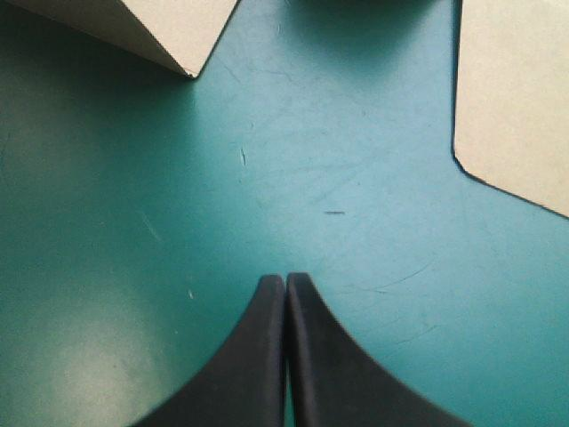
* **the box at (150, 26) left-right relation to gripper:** left
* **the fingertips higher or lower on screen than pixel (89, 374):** higher
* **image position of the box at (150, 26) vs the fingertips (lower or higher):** higher
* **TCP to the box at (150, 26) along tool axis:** 7.7 cm
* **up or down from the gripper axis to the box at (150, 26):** up
